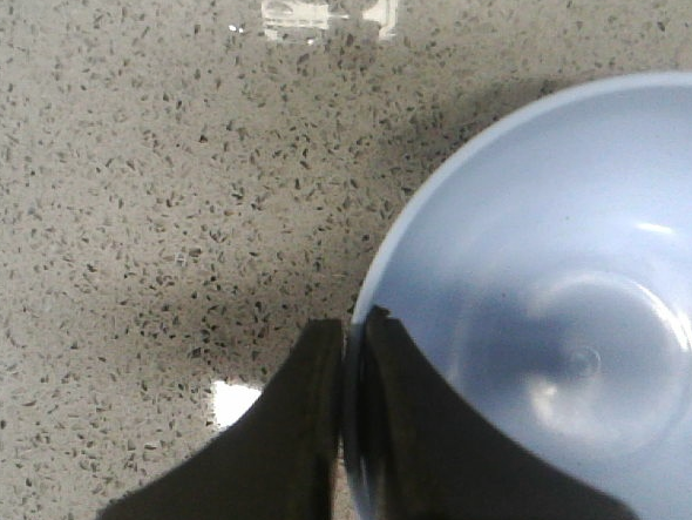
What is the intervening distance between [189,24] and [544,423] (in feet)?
0.528

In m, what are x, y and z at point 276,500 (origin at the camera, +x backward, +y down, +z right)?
(-0.063, 0.025, -0.007)

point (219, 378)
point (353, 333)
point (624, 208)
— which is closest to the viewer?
point (353, 333)

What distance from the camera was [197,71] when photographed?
0.177 meters

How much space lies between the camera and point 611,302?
167mm

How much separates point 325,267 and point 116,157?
73 mm

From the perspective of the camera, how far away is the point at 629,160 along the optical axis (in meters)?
0.141

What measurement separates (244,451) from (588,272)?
12.5 centimetres

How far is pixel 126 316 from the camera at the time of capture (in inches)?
6.98

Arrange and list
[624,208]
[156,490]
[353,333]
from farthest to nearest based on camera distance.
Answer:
[624,208]
[353,333]
[156,490]

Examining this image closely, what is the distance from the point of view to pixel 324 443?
0.285ft

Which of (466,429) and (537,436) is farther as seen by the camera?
(537,436)

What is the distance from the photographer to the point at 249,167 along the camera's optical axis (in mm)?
175

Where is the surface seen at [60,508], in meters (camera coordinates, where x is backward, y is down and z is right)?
(-0.178, 0.074, -0.085)

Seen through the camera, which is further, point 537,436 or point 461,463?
point 537,436

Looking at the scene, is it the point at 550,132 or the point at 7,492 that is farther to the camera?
the point at 7,492

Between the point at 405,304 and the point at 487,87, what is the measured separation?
7.2 cm

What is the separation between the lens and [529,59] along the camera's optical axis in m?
0.169

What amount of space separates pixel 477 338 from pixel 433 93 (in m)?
0.074

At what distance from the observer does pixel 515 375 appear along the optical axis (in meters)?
0.170

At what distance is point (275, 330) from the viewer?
0.174 meters

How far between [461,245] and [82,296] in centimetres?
11.5

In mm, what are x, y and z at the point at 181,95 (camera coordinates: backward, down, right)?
(-177, -51, -51)
